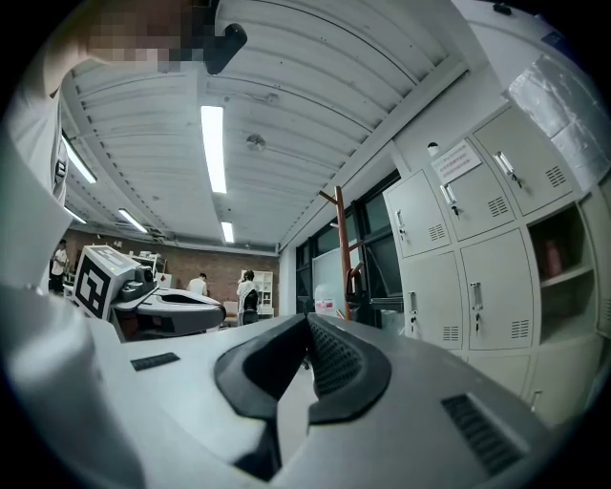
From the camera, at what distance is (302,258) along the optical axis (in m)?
4.12

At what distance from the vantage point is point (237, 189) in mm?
2261

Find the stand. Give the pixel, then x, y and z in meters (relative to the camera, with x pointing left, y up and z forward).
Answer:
(345, 251), at (-0.147, -0.035, 0.546)

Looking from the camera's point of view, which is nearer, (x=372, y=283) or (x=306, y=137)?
(x=306, y=137)

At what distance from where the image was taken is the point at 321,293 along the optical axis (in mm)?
1720

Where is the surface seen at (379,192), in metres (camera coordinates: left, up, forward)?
(-1.046, 0.728, 1.901)

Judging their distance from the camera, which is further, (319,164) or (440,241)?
(319,164)

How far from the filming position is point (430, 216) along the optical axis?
57.0 centimetres

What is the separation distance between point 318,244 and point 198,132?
3.03 metres

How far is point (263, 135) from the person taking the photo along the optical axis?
141.7 centimetres

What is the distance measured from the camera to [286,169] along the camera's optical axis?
195.9 cm

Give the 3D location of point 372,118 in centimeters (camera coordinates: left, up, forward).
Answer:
(-72.5, 137.0, 122.2)

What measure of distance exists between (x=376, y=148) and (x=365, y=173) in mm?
339

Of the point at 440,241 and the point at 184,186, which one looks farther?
the point at 184,186

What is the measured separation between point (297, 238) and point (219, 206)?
6.545 ft

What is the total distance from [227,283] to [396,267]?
4621 millimetres

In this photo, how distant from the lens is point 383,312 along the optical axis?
173.1 cm

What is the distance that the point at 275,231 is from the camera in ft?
12.82
